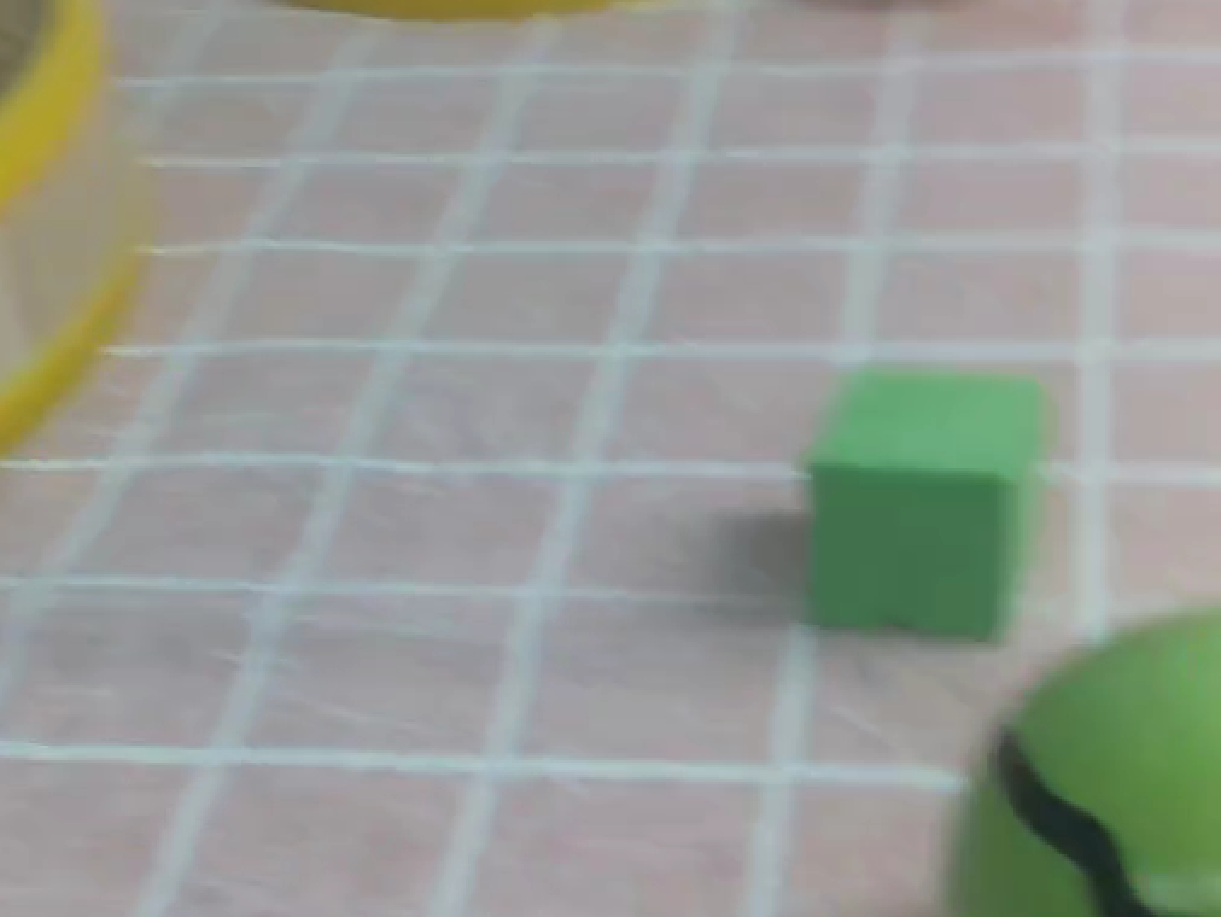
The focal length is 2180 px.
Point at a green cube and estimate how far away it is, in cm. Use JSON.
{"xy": [927, 445], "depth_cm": 36.0}
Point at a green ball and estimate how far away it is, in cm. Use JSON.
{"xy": [1142, 734], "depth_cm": 25.8}
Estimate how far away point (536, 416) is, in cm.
44.3
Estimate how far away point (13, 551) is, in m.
0.430
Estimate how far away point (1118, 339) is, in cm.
43.9
